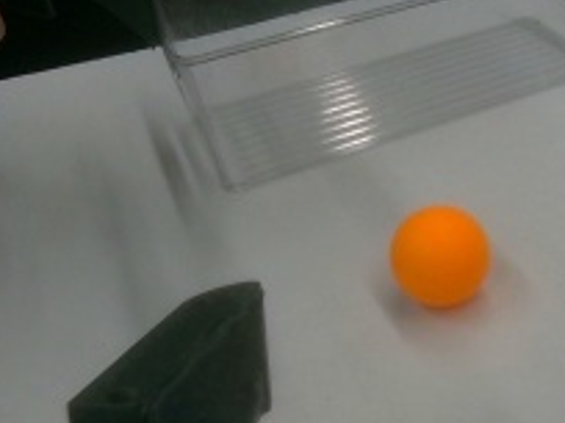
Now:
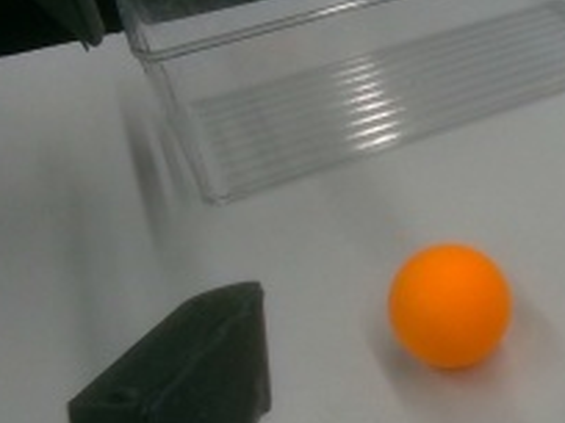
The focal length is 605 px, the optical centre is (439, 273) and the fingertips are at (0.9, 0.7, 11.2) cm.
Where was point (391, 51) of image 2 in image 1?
[384, 61]
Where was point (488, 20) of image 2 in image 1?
[466, 33]
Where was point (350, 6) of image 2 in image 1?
[351, 20]
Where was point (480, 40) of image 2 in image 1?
[459, 50]
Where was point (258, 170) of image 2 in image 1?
[270, 162]
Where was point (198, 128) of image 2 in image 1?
[216, 128]
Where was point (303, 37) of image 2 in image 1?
[311, 46]
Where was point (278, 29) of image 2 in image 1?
[291, 39]
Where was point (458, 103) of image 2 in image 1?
[441, 105]
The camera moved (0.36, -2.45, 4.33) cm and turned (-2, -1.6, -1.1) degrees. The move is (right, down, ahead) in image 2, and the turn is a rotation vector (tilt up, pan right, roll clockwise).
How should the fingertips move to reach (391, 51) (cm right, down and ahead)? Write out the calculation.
In image 1: (384, 61)
Lens distortion: small, but there's too little parallax to triangulate reliably
Depth ~ 26.0 cm
Right of the camera = (x - centre x) * depth / focal length = (391 - 439) * 26.0 / 605 = -2.1 cm
Down from the camera = (y - centre y) * depth / focal length = (51 - 273) * 26.0 / 605 = -9.5 cm
Offset = (right, down, depth) - fingertips = (-2.1, -9.5, 26.0) - (0.9, 0.7, 11.2) = (-3.0, -10.2, 14.8) cm
Between the fingers? no
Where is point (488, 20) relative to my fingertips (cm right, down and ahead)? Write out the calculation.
In image 1: (466, 33)
Lens distortion: small
Corrected for the turn = (466, 33) rotated by (2, 1.6, 1.1) degrees = (488, 8)
Disparity in y = 8 - 20 = -12 px
Pixels from centre = 8 - 273 = -265 px
Depth = (focal length * move down - pixels from centre * move ahead) / disparity = (605 * (-2.45) - (-265) * 4.33) / (-12) = (-1482.25 - (-1147.45)) / (-12) = -334.8 / (-12) = 27.9 cm
Right of the camera = (x - centre x) * depth / focal length = (488 - 439) * 27.9 / 605 = 2.3 cm
Down from the camera = (y - centre y) * depth / focal length = (20 - 273) * 27.9 / 605 = -11.7 cm
Offset = (right, down, depth) - fingertips = (2.3, -11.7, 27.9) - (0.9, 0.7, 11.2) = (1.4, -12.4, 16.7) cm
Between the fingers? no
